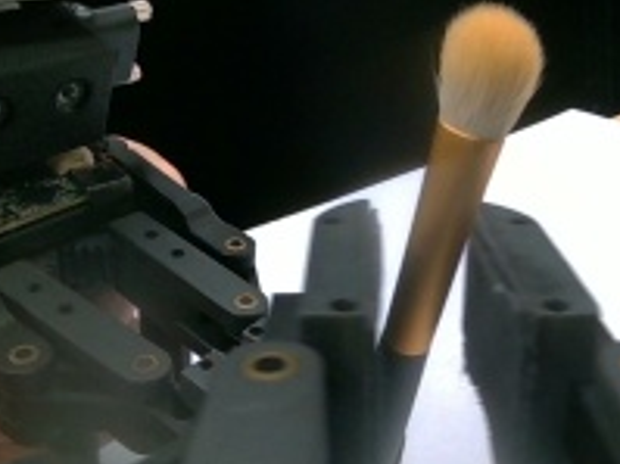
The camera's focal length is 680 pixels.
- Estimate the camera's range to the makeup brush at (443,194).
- 3.1in
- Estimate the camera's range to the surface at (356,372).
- 3.1in
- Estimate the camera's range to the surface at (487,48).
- 2.7in
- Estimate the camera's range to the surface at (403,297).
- 3.1in
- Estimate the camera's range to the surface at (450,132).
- 2.9in
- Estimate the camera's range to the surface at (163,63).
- 43.2in
